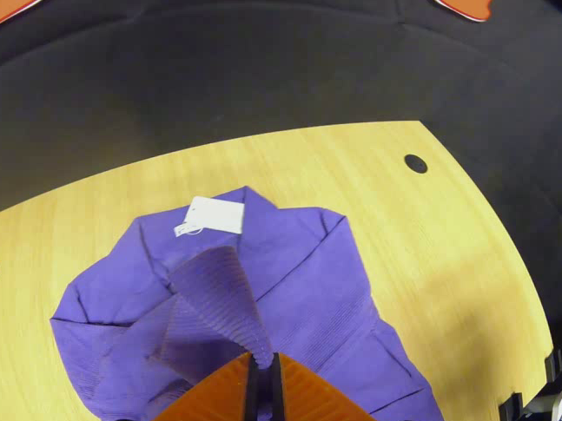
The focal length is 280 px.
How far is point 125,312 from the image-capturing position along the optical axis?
1.018 ft

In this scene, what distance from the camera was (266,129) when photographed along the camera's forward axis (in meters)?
0.499

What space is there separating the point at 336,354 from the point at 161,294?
249mm

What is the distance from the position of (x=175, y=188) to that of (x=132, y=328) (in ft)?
0.880

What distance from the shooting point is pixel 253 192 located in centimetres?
44.5

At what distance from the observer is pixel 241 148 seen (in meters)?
0.494

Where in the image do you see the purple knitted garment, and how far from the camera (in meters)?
[309, 292], 0.356 meters

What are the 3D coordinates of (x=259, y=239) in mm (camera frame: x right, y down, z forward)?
(-31, 47, 401)

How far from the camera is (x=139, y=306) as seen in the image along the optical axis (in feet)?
1.044

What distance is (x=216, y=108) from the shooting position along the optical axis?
15.46 inches

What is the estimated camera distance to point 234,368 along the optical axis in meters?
0.113

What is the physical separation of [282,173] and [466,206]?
379 mm

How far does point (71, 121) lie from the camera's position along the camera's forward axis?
0.287m

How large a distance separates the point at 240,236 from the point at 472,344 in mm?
433

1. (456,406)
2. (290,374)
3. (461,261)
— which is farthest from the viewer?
(461,261)

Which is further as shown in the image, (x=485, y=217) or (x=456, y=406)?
(x=485, y=217)

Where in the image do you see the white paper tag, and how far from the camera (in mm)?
(211, 215), 417 mm

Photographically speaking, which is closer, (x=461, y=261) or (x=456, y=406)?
(x=456, y=406)

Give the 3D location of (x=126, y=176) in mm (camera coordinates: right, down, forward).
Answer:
(-273, -77, 440)
